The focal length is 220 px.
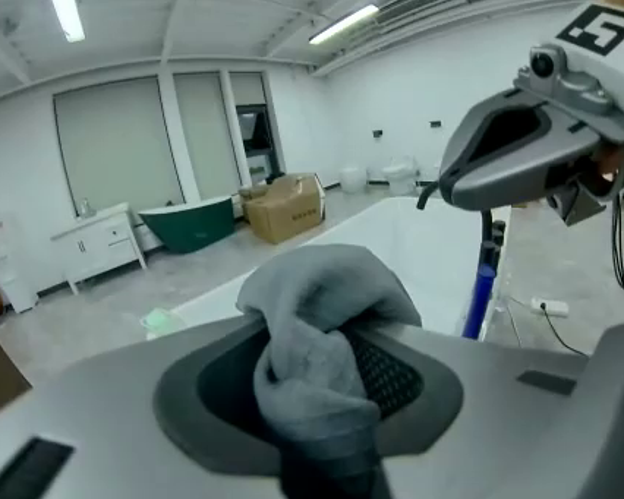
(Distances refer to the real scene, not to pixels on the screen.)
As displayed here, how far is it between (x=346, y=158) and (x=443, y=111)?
221.8cm

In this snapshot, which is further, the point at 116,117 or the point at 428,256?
the point at 116,117

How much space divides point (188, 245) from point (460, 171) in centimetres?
298.4

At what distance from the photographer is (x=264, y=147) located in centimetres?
368.7

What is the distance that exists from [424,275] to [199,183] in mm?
3219

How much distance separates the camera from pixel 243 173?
3400mm

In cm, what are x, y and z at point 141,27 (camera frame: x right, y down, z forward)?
(-196.4, -243.0, 130.9)

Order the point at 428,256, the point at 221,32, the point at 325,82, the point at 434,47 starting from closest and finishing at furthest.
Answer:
the point at 428,256 → the point at 221,32 → the point at 434,47 → the point at 325,82

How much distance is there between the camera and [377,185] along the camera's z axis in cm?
424.0

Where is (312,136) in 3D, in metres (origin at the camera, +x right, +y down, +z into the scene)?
(0.031, -2.280, 4.112)

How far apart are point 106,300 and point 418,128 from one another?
15.885 feet

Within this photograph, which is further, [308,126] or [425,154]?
[308,126]

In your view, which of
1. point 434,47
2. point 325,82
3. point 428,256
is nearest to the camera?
point 428,256

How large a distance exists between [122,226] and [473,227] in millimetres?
3235

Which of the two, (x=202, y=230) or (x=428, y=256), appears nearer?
(x=428, y=256)

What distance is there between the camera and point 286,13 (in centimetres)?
187.8

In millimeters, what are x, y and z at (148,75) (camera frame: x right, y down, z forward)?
(-2310, -2340, 2033)

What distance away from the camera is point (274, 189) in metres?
2.747

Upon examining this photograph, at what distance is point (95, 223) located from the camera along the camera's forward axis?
6.202 ft

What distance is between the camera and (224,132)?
3.093 meters

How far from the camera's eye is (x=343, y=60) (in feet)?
10.016

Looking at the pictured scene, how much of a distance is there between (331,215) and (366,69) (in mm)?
2868

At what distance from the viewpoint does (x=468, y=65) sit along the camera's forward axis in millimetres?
2100
